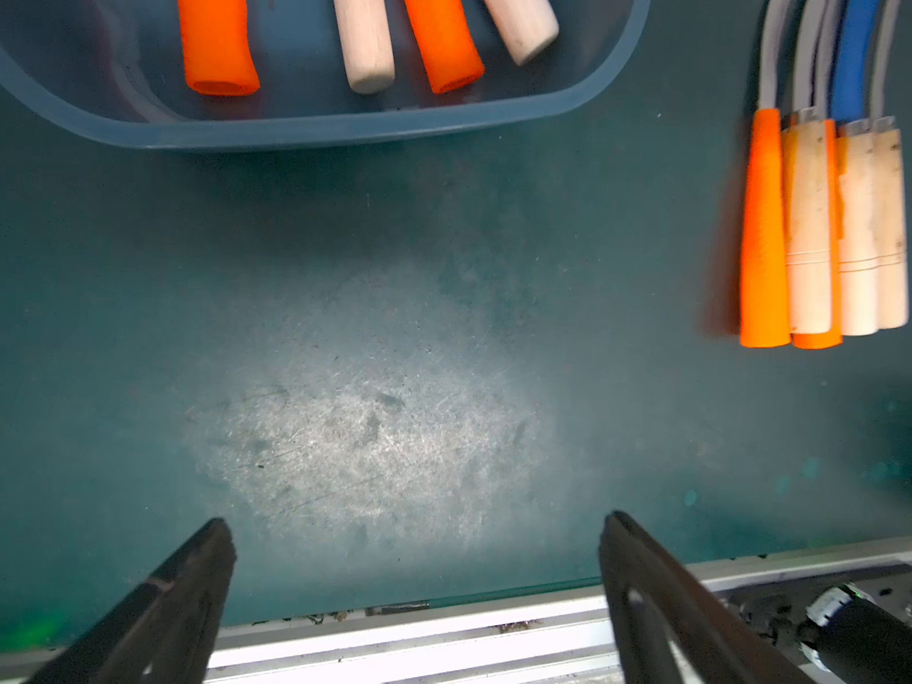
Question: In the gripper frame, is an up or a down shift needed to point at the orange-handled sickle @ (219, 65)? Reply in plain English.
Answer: In the gripper frame, pointing straight at the orange-handled sickle @ (219, 65) requires the gripper to move up.

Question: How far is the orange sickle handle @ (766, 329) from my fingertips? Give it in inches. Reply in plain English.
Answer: The gap between the jaw tips and the orange sickle handle @ (766, 329) is about 11.6 inches.

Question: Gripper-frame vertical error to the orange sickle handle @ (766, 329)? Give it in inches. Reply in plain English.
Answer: The up/down move of the end effector in its own frame that lines it up with the orange sickle handle @ (766, 329) is 1.0 inches down.

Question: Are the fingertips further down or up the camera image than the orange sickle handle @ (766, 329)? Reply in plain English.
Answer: The fingertips are further down in the camera image.

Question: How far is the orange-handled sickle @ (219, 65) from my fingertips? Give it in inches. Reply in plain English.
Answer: Measured at the fingertips, my distance to the orange-handled sickle @ (219, 65) is 7.8 inches.

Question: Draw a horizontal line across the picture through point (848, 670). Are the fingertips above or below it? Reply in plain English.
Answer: The fingertips appear above point (848, 670) in the picture.

